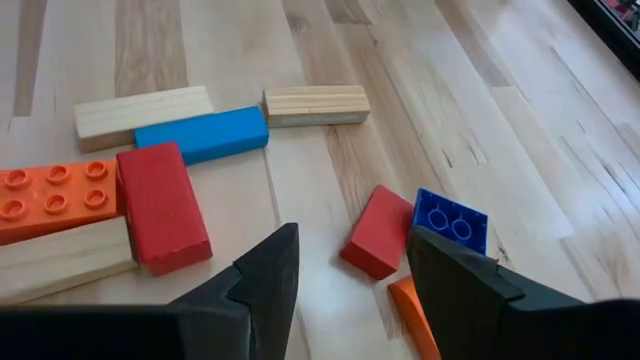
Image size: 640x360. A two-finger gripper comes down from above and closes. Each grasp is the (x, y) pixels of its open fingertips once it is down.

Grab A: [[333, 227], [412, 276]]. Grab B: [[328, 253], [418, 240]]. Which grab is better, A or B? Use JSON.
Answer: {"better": "A", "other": "slips"}

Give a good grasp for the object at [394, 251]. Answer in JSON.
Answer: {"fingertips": [[326, 218], [420, 284]]}

